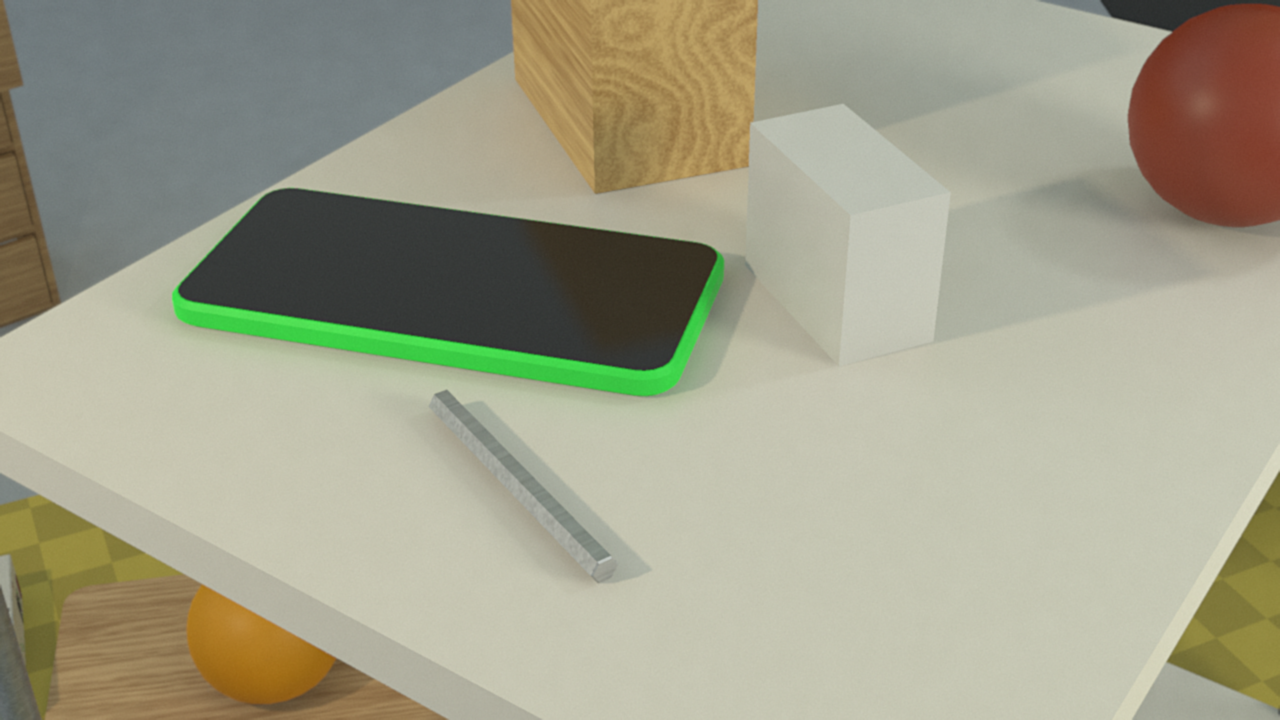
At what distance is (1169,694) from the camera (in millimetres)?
760

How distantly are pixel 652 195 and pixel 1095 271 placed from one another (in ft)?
0.46

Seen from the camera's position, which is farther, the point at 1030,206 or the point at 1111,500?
the point at 1030,206

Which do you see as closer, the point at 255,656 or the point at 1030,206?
the point at 1030,206

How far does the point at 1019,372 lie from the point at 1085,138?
0.14 m

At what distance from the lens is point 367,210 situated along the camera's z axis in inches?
19.76

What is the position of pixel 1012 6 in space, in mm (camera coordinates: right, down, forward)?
(147, -139, 649)

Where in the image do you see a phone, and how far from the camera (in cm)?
[458,289], 46.5 cm

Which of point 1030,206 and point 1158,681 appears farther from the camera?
point 1158,681

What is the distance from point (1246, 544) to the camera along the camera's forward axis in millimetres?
872

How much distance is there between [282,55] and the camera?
9.724 ft

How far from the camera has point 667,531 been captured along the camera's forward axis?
391mm

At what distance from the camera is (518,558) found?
1.259 ft

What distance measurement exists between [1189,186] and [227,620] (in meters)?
0.47

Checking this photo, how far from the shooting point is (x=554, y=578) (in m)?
0.38

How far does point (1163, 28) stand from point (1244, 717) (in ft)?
1.03

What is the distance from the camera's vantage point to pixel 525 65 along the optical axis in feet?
1.89

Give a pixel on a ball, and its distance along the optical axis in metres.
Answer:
(1213, 116), 0.468 metres

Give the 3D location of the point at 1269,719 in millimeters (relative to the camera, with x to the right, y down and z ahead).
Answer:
(285, 163, 747)
